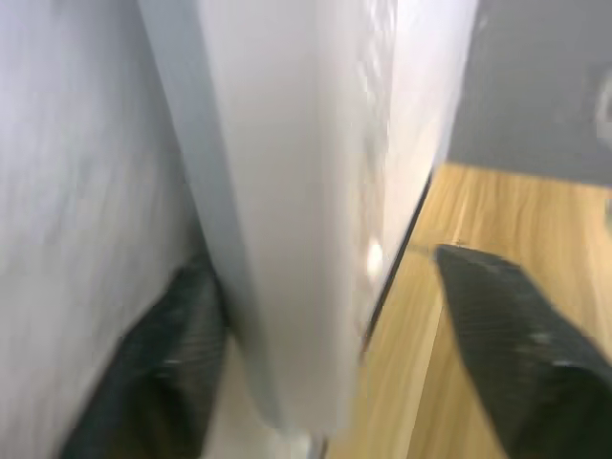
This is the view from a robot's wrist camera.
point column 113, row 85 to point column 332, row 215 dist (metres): 0.046
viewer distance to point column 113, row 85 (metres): 0.067
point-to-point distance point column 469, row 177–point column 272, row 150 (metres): 0.557
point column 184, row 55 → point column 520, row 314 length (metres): 0.074
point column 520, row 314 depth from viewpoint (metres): 0.069
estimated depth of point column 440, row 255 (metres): 0.096
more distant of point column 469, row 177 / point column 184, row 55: point column 469, row 177
